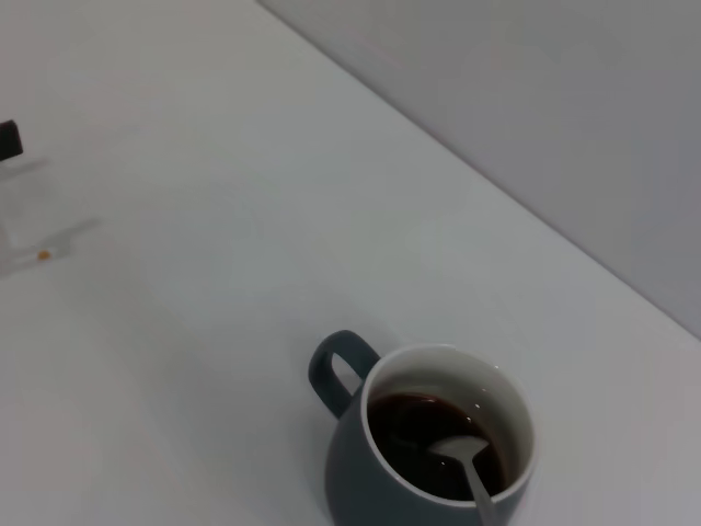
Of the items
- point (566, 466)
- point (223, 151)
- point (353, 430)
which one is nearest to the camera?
point (353, 430)

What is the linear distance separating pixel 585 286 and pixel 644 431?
11.1 cm

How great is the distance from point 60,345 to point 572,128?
13.62 inches

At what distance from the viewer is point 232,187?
0.48m

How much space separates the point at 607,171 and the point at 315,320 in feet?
0.72

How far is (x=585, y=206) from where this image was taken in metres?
0.48

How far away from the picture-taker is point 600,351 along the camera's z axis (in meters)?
0.44

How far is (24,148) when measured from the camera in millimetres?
468

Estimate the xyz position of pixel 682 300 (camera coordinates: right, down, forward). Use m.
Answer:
(0.223, 0.025, 0.460)

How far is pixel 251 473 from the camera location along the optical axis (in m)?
0.34

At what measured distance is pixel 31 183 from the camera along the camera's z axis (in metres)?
0.45

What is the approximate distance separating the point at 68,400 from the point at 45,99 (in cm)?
26.3

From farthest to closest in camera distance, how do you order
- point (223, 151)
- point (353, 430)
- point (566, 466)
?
point (223, 151) > point (566, 466) > point (353, 430)

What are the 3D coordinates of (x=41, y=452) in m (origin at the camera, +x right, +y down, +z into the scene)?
(-0.157, 0.093, 0.332)

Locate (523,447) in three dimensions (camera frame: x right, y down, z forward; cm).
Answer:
(7.3, 8.1, 29.4)

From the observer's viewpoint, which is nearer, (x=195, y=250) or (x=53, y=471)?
(x=53, y=471)

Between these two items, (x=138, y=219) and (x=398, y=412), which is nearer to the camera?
(x=398, y=412)

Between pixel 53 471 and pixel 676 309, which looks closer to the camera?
pixel 53 471

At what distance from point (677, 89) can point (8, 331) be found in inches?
15.83

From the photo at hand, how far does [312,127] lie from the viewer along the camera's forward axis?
541 millimetres

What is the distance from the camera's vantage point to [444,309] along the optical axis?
0.44 m

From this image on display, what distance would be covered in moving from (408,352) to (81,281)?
217 mm

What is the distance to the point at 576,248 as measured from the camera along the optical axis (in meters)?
0.50
